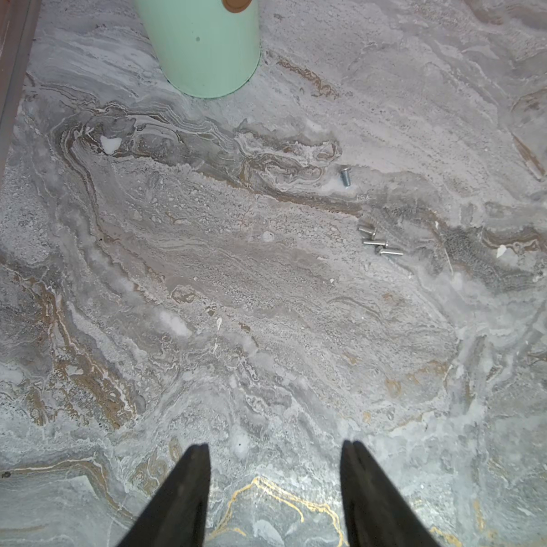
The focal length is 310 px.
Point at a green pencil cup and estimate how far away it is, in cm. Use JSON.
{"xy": [205, 40], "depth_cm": 24.9}
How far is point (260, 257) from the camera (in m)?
0.283
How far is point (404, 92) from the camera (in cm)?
30.4
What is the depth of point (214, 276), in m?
0.281
